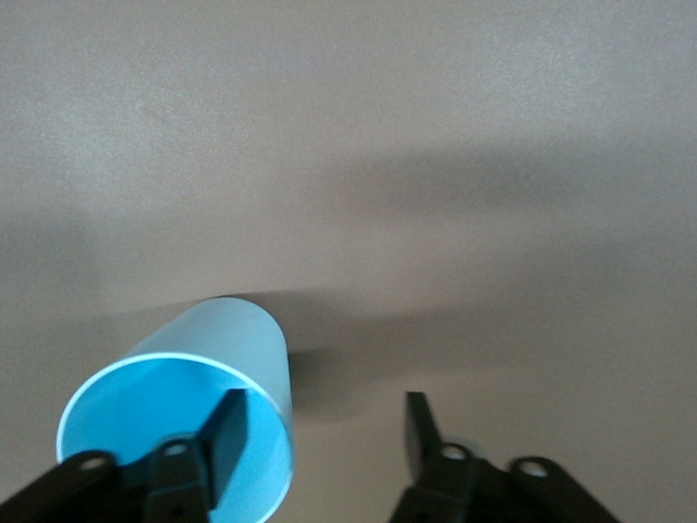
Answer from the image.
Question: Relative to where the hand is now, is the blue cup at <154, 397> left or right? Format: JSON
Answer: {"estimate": "left"}

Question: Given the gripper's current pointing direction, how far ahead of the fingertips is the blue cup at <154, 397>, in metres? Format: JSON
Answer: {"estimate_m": 0.021}

